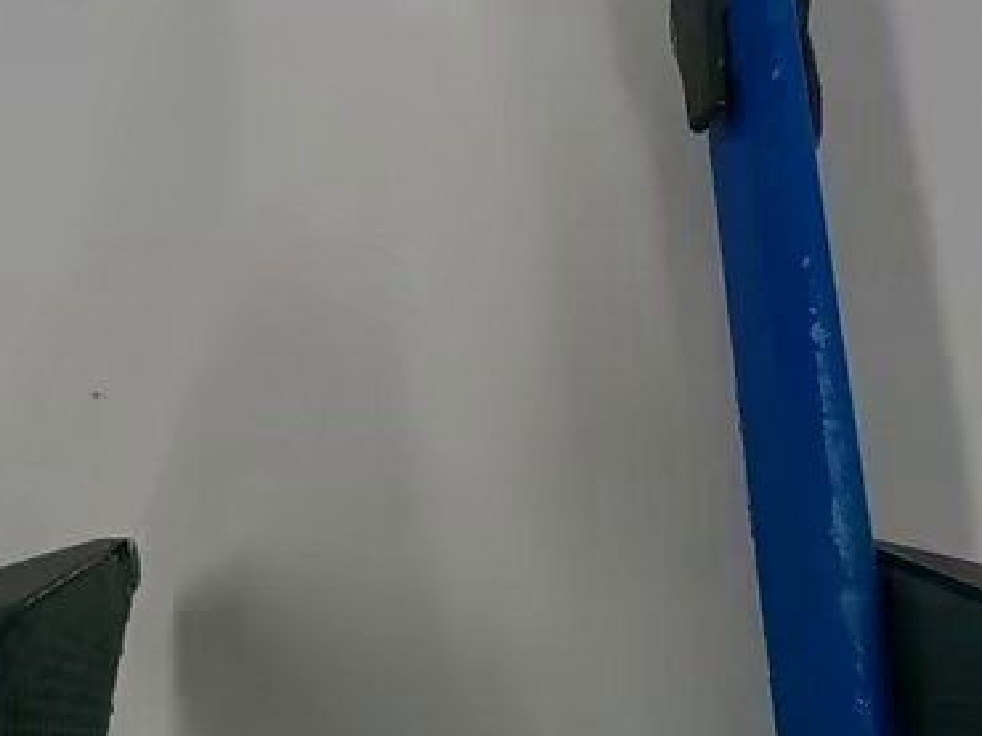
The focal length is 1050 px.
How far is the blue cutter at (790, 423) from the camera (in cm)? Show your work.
Real size ~ 1.0 cm
Edge pixels: (741, 430), (854, 416)
Size in pixels = sqrt((854 - 741)**2 + (430 - 416)**2) = 114 px
Depth = focal length * real size / size in pixels = 1050 * 1.0 / 114 = 9.2 cm
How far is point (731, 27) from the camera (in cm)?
10.4
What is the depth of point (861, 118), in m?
0.113
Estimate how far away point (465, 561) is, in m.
0.109
